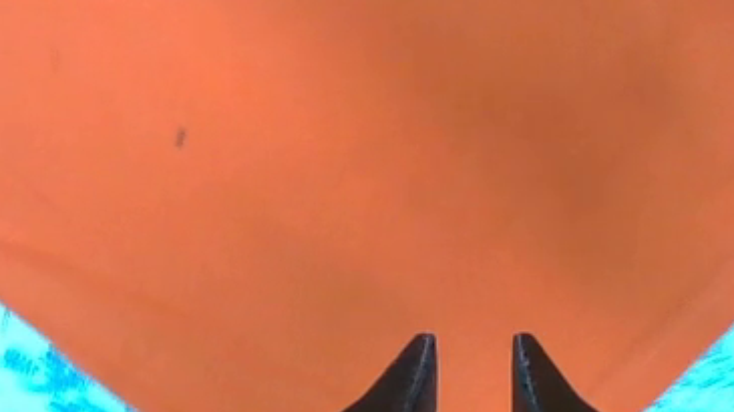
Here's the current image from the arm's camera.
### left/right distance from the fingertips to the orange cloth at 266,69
left 6.1 centimetres

